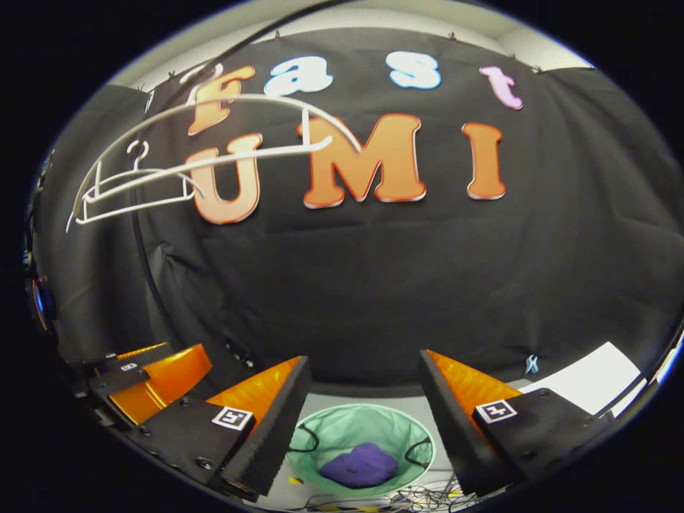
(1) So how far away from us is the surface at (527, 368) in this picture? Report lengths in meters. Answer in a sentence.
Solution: Seen from the camera, the surface at (527, 368) lies at a depth of 0.809 m.
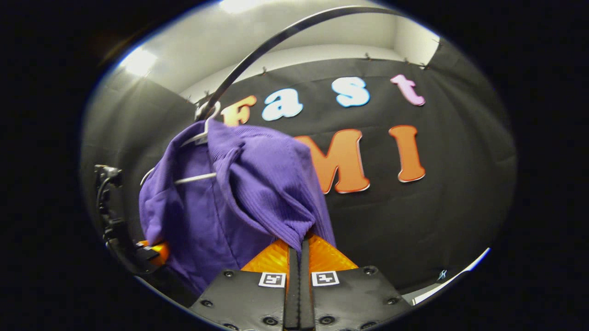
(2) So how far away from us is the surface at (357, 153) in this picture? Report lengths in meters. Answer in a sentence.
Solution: Seen from the camera, the surface at (357, 153) lies at a depth of 0.651 m.
